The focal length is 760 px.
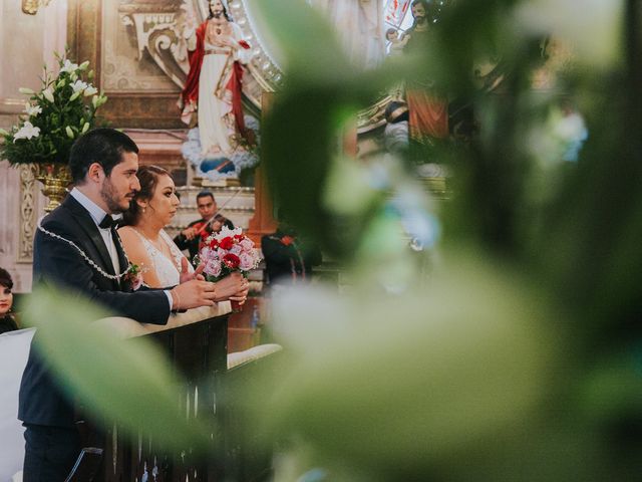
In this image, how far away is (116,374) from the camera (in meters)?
0.26

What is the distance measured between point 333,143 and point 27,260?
8.68 m

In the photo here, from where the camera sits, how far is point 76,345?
0.89ft

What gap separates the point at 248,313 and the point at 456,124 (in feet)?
1.23

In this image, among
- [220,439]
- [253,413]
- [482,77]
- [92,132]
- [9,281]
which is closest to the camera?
[482,77]

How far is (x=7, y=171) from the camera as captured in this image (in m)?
8.38

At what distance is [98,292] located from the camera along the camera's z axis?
6.95ft

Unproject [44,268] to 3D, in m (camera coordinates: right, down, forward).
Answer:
(-0.73, 0.07, 2.01)

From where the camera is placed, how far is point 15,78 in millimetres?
8406

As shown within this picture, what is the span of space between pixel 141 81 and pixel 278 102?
877 centimetres

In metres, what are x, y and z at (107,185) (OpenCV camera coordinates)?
(-0.68, -0.18, 2.40)

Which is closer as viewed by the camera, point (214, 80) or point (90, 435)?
point (90, 435)

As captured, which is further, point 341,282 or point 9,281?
point 9,281

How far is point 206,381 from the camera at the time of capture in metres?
2.40

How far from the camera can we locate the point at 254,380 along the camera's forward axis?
321 mm

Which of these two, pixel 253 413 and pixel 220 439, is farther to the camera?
pixel 220 439

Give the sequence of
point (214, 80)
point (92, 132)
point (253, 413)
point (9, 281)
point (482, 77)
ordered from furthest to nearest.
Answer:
point (214, 80) > point (9, 281) > point (92, 132) > point (253, 413) > point (482, 77)

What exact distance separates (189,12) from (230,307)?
6.04 metres

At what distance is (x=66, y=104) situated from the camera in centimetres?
501

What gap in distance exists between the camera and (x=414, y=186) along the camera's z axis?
208 mm

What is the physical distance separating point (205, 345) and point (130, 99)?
6671mm

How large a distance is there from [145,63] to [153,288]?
20.9 feet

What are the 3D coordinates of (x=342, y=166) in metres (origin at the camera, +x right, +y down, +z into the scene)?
(0.01, -0.02, 0.22)
